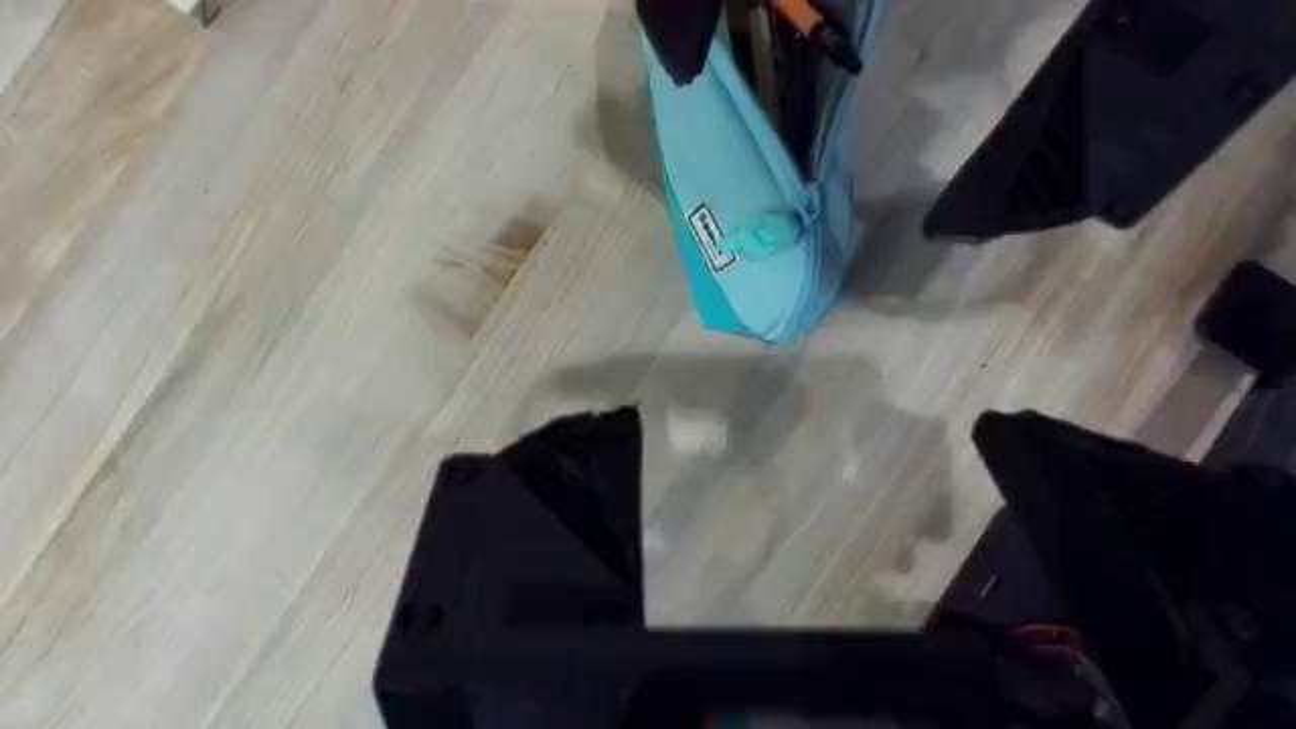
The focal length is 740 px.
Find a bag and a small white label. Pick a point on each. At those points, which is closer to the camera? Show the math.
Bag: at (762, 215), depth ≈ 32.5 cm
Small white label: at (703, 223), depth ≈ 36.0 cm
Comparison: 32.5 < 36.0
Answer: bag
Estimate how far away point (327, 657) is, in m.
0.407
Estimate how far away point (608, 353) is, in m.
0.407
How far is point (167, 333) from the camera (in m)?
0.423
